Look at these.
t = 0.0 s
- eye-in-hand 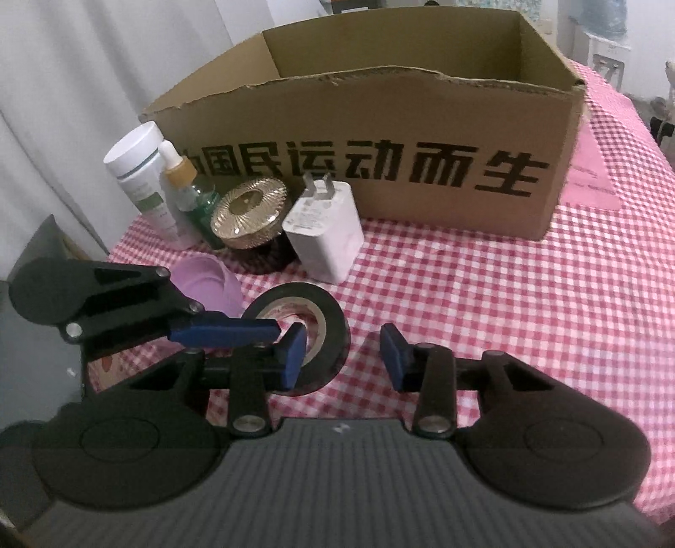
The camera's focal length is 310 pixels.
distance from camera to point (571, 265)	16.2 cm
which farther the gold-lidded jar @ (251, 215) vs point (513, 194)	the gold-lidded jar @ (251, 215)
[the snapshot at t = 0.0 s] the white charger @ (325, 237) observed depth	16.5 cm
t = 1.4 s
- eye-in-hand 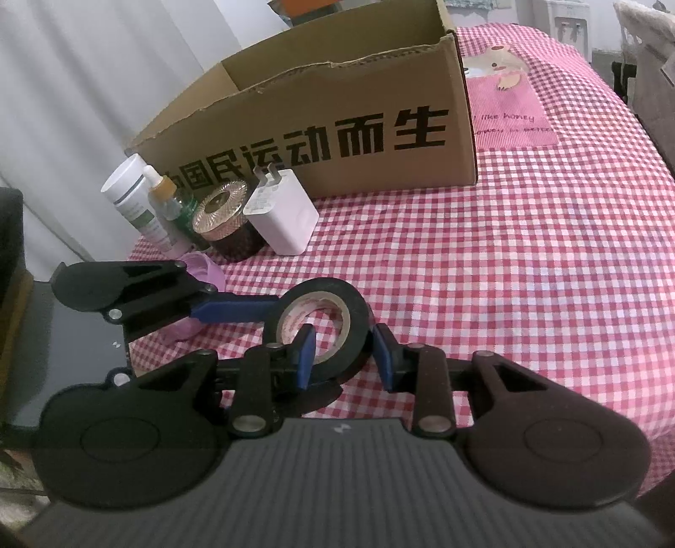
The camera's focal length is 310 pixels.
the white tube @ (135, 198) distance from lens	23.2 cm
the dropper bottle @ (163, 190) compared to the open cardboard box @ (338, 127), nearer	the open cardboard box
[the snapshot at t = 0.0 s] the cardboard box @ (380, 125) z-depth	15.2 cm
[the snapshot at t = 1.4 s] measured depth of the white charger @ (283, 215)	20.5 cm
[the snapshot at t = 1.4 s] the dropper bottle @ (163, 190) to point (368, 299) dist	18.6 cm
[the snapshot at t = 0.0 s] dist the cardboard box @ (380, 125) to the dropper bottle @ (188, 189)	13.5 cm
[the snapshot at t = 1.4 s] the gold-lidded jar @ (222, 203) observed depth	22.9 cm
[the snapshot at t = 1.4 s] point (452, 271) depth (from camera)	17.5 cm
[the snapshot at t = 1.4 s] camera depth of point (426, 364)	8.7 cm
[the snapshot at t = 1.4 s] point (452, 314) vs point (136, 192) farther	point (136, 192)
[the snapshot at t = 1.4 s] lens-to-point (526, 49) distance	29.0 cm
